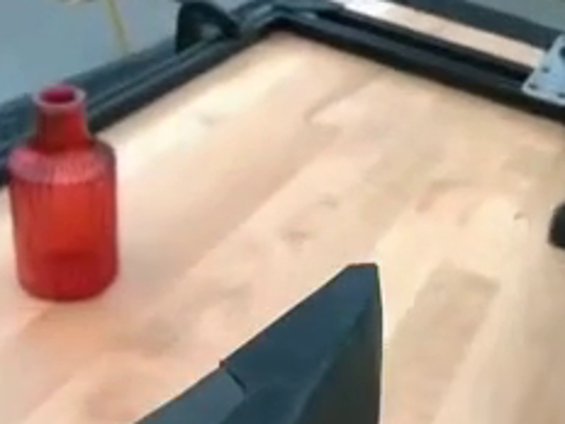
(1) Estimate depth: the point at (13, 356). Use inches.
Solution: About 18.7in.
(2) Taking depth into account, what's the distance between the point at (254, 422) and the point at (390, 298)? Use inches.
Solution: About 18.9in.
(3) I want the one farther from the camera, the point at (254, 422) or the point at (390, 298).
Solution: The point at (390, 298).
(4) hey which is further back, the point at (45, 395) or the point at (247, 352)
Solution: The point at (45, 395).
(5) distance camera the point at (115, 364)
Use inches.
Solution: About 18.7in.
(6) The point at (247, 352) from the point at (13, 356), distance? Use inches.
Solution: About 16.9in.
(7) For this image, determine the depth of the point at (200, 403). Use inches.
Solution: About 2.7in.
